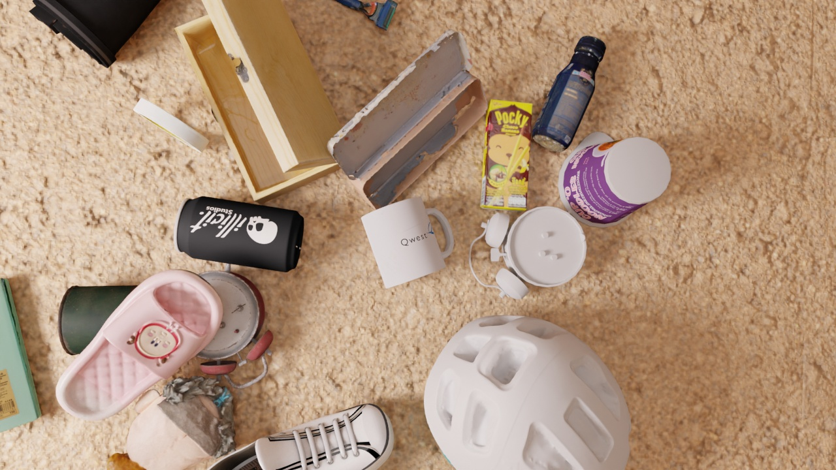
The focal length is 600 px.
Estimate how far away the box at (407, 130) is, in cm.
75.8
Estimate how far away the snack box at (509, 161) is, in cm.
82.5
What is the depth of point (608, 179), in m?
0.73
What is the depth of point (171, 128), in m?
0.74
